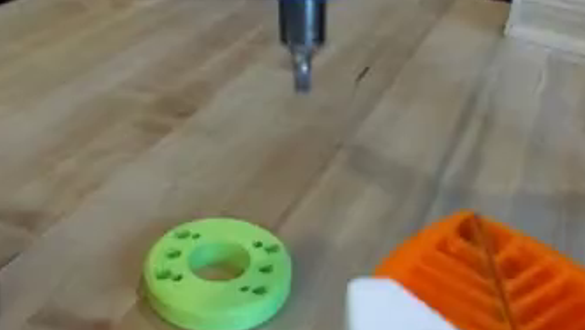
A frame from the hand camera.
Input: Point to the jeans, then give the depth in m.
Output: No jeans in view, so I can't say.
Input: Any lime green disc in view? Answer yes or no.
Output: Yes.
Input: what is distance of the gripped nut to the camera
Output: I can't find the gripped nut in this picture.
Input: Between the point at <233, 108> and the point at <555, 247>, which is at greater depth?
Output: The point at <233, 108>.
